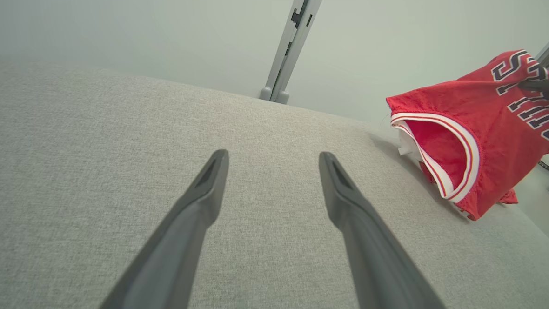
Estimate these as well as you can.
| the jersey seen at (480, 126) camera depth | 34.1 cm. |
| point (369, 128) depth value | 50.6 cm. |
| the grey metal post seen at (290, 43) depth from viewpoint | 72.8 cm. |
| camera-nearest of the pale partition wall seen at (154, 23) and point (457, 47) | The pale partition wall seen at (154, 23). |
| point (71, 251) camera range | 15.2 cm. |
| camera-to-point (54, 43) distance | 57.0 cm. |
